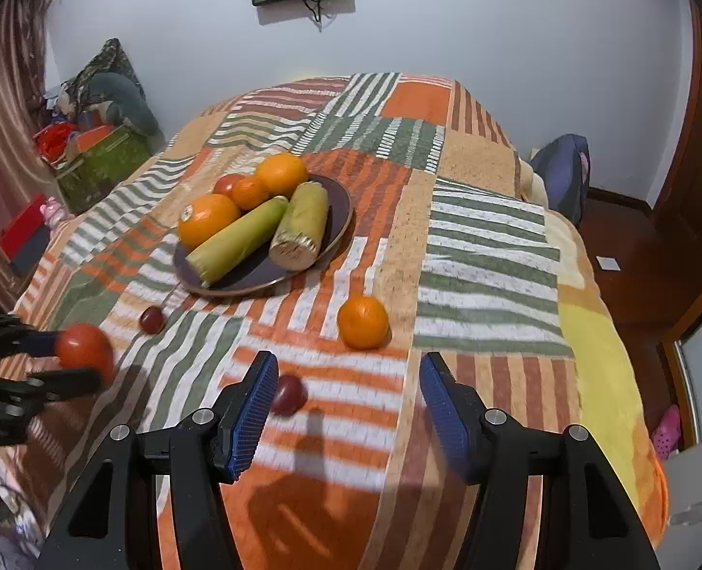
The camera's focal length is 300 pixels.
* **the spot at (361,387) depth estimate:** 0.174 metres.
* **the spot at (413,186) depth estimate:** 0.317 metres.
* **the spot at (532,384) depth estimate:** 0.159 metres.
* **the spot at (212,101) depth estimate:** 1.152 metres.
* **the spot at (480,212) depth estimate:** 0.276 metres.
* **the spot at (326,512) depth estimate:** 0.121 metres.
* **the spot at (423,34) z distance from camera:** 0.867 metres.
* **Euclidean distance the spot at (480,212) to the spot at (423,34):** 1.126 metres.
